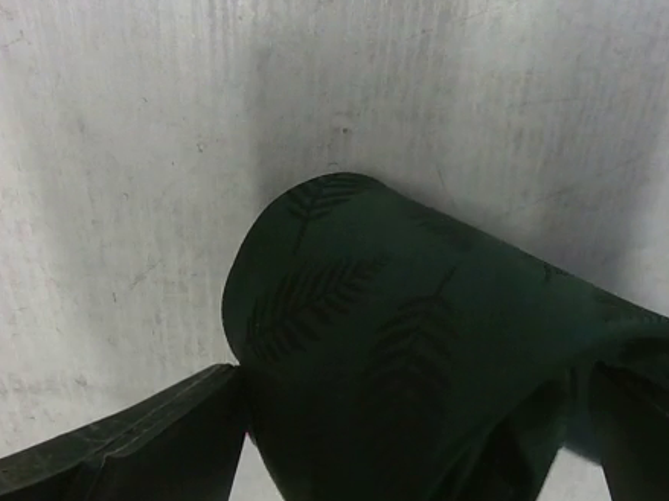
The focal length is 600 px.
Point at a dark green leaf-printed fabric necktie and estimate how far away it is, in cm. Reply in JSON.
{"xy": [416, 357], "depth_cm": 10.5}
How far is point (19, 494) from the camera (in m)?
0.07
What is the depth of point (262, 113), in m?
0.14
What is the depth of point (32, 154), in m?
0.15
